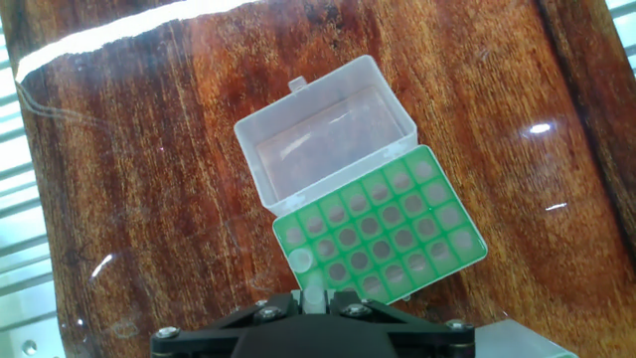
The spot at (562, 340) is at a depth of 40.9 cm.
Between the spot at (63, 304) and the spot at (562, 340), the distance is 48.5 cm.
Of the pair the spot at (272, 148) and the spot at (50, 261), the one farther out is the spot at (50, 261).
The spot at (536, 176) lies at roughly 42.6 cm from the camera.
